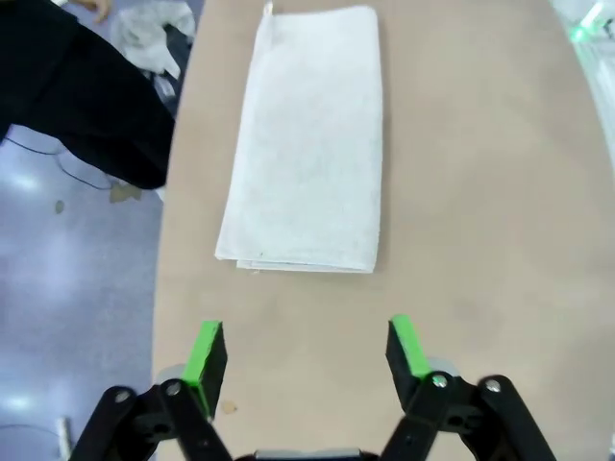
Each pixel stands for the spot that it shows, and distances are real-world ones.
Q: Between pixel (343, 190) and pixel (385, 435), how far is it?
A: About 0.271 meters apart.
Q: what depth is pixel (385, 435) at
A: Its depth is about 0.322 meters.
Q: What distance separates pixel (572, 416) from pixel (295, 180)?
A: The distance is about 0.441 meters.
Q: Camera distance of pixel (282, 134)?
A: 0.405 meters.
Q: Quick one: depth of pixel (343, 190)?
A: That's 0.380 meters.
